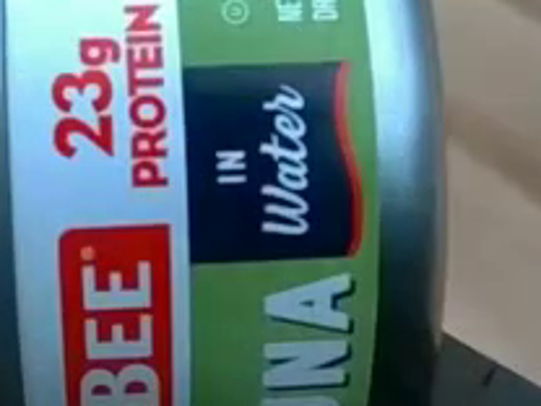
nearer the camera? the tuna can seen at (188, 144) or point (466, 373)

The tuna can seen at (188, 144)

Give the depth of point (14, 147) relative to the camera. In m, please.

0.055 m

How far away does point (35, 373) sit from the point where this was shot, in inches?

2.3 in

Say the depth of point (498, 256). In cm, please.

25.0 cm

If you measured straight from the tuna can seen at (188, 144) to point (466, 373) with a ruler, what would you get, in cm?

3.6 cm

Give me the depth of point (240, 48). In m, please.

0.060 m

